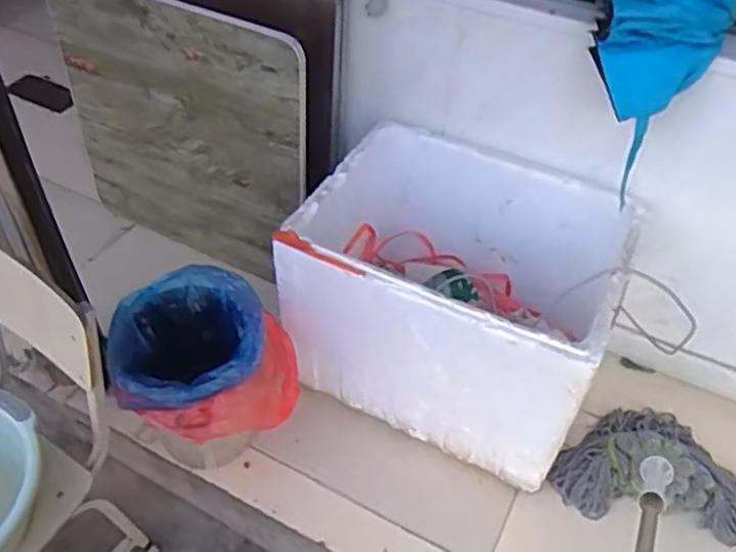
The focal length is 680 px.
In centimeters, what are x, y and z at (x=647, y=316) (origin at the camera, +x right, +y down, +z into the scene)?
(61.1, 8.9, 149.3)

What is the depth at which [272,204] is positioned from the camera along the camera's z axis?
1.539 m

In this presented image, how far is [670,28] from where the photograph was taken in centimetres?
108.7

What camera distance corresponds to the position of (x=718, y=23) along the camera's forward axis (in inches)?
43.64

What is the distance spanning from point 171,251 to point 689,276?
49.26 inches

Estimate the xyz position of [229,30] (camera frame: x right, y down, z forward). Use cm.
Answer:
(-26.5, -47.0, 130.1)

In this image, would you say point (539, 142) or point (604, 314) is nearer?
point (604, 314)

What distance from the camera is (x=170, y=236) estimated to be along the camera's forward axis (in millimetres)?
1780

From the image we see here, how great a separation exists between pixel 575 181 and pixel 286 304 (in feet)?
2.032

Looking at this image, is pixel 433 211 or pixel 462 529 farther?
pixel 433 211

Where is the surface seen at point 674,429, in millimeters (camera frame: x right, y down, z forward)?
(635, 318, 1411)

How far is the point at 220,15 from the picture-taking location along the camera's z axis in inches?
51.44

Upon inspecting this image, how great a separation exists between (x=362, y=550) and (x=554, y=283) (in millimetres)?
684

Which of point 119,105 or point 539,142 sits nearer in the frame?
point 539,142

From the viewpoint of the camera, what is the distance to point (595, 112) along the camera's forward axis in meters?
1.286

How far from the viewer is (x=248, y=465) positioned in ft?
4.524

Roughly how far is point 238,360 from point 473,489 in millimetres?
542

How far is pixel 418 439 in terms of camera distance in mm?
1402

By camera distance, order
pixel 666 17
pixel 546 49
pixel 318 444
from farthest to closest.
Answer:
1. pixel 318 444
2. pixel 546 49
3. pixel 666 17

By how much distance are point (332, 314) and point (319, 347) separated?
124mm

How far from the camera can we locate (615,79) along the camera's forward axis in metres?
1.132

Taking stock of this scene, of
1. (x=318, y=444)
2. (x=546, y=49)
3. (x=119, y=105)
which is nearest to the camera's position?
(x=546, y=49)

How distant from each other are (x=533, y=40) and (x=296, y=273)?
0.619 meters
